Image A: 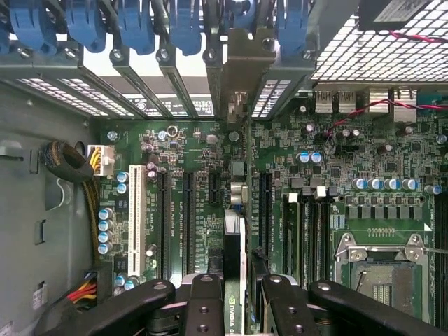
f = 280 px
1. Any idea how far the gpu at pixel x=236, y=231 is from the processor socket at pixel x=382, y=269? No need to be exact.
approximately 16 centimeters
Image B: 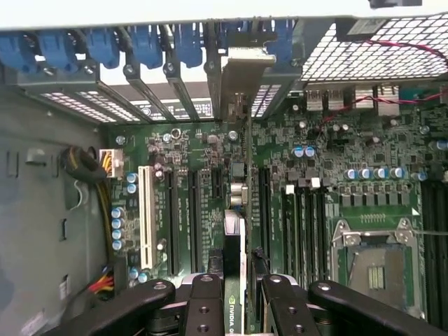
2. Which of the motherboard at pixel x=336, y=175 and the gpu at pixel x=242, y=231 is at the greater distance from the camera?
the motherboard
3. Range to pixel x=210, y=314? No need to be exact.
approximately 8 centimeters
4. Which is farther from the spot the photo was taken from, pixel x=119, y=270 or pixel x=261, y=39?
pixel x=119, y=270
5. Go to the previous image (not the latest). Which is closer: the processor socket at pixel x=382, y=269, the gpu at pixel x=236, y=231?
the gpu
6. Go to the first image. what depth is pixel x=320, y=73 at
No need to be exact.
approximately 18 centimeters
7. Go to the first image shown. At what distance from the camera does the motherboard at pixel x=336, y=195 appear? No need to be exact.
approximately 20 centimeters
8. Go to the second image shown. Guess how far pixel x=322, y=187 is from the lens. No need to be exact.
approximately 23 centimeters
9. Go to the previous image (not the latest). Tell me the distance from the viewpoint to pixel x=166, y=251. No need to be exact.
approximately 22 centimeters
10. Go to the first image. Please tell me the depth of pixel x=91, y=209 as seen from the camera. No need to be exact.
approximately 22 centimeters
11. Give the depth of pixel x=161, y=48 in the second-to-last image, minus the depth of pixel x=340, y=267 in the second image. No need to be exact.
-12 centimeters
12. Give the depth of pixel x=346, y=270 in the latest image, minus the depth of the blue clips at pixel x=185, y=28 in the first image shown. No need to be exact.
13 centimeters
